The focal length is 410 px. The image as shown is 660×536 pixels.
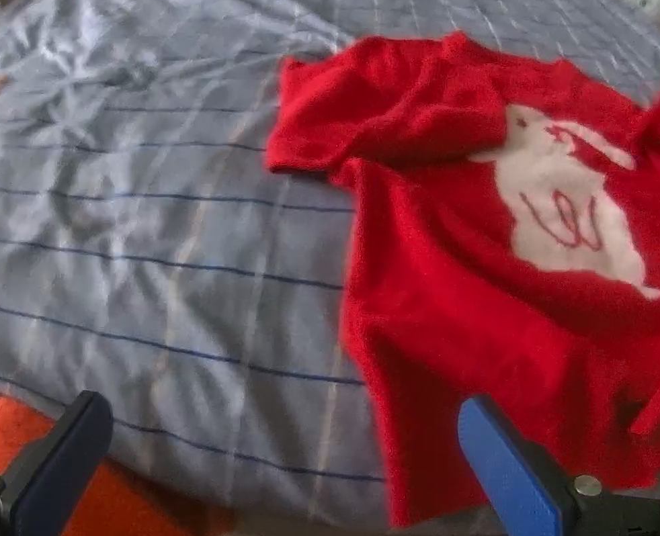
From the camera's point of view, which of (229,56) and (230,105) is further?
(229,56)

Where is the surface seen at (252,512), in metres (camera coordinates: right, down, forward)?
(-0.042, 0.141, 0.207)

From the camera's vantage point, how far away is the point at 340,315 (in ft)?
0.750

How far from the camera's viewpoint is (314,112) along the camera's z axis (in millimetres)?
286

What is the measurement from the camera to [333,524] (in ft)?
0.674

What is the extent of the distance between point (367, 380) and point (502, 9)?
0.579 meters

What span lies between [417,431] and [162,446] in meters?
0.136

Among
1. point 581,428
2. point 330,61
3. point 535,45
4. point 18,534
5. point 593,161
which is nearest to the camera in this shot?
point 18,534

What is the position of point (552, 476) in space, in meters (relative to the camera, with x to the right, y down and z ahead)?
(0.048, 0.043, 0.070)

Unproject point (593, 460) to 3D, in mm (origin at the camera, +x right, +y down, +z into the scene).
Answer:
(154, 106, 183)

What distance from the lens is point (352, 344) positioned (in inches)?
7.94

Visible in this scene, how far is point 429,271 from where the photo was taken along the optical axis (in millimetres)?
221

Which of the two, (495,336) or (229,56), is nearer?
(495,336)

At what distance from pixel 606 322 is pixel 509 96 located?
0.229 meters

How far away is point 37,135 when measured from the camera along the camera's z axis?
0.309 m

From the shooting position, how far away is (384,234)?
232 mm

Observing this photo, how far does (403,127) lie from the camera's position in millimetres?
272

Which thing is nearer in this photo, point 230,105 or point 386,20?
point 230,105

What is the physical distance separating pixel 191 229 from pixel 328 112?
130 millimetres

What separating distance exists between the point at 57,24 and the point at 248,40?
1.254 feet

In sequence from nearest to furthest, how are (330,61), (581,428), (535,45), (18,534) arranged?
(18,534) < (581,428) < (330,61) < (535,45)

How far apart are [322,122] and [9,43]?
598mm

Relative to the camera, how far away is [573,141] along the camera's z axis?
307mm
